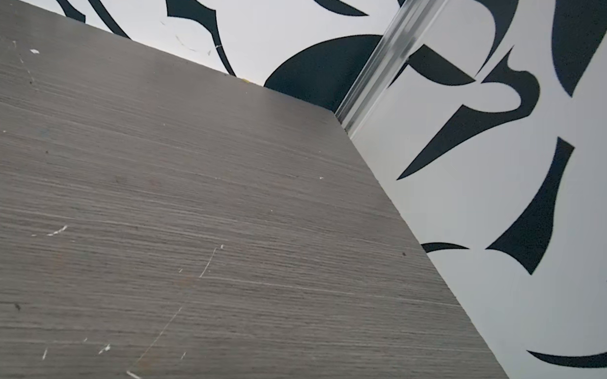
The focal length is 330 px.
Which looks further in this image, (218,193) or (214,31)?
(214,31)

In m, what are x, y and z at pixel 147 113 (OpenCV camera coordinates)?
(-0.149, -0.068, 0.291)

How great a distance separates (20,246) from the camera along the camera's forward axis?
0.14m

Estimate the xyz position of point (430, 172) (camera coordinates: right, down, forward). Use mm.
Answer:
(148, -17, 470)

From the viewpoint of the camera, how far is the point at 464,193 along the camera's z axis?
43.0cm

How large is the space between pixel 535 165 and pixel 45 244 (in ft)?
1.39

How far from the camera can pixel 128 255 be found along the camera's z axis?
0.18 metres

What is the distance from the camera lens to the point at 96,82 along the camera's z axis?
285 millimetres

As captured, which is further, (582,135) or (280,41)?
(280,41)

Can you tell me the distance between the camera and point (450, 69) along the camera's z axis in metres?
0.48

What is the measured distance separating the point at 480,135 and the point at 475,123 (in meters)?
0.01

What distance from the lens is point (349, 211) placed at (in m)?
0.35

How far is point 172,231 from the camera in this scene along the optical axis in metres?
0.21

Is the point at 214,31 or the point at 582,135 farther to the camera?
the point at 214,31

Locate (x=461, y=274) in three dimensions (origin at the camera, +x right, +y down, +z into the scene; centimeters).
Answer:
(16.2, 8.8, 41.0)

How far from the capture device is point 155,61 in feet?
1.24

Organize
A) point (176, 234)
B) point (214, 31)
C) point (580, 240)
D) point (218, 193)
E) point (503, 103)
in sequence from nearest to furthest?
point (176, 234) < point (218, 193) < point (580, 240) < point (503, 103) < point (214, 31)

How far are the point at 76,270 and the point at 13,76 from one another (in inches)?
7.57

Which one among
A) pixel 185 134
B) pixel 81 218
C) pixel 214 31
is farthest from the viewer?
pixel 214 31

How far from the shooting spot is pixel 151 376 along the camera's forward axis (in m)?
0.14

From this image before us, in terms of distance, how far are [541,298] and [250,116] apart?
0.32 m

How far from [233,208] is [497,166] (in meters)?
0.29

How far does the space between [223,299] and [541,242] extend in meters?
0.31
